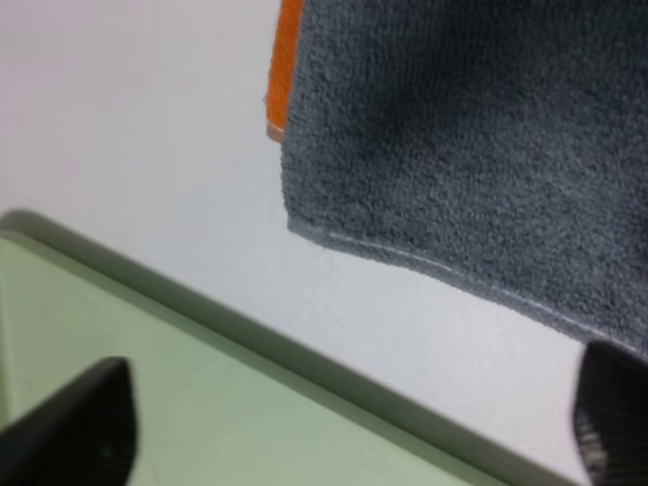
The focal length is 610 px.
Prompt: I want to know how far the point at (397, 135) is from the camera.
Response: roughly 17.6 centimeters

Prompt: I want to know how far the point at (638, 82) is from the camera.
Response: roughly 14.3 centimeters

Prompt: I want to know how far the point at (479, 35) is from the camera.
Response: roughly 15.7 centimeters

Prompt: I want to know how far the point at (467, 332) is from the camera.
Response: roughly 20.8 centimeters

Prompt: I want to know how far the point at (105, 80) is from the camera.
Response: roughly 23.9 centimeters

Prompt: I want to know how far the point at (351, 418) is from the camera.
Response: roughly 24.7 centimeters

